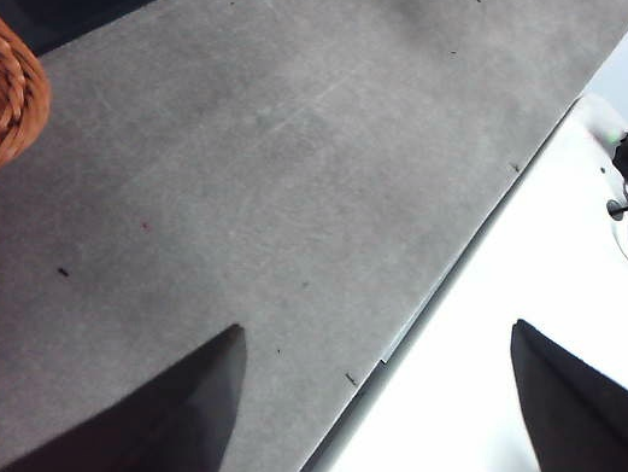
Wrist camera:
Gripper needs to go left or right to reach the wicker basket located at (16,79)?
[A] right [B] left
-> [B]
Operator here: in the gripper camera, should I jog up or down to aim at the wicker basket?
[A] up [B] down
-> [A]
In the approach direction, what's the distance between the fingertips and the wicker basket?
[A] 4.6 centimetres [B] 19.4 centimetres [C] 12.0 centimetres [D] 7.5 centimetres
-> [C]
